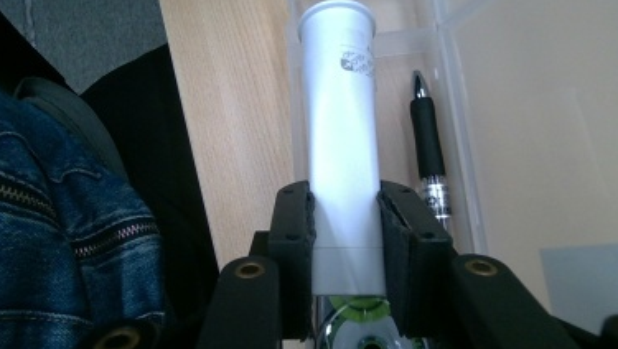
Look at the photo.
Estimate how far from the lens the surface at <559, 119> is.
The surface at <559, 119> is at a depth of 171 millimetres.

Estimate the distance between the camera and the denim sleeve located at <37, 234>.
The range from the camera to the denim sleeve located at <37, 234> is 159 millimetres.

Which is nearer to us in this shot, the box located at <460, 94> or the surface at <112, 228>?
Between the box located at <460, 94> and the surface at <112, 228>, the lens is nearest to the box located at <460, 94>.

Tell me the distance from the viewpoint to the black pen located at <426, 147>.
Measured from the camera, the black pen located at <426, 147> is 165 millimetres away.

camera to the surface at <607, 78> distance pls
The estimated depth of the surface at <607, 78> from the camera is 173 millimetres.

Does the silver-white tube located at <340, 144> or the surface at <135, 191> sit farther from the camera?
From the camera's viewpoint, the farther of the silver-white tube located at <340, 144> and the surface at <135, 191> is the surface at <135, 191>.

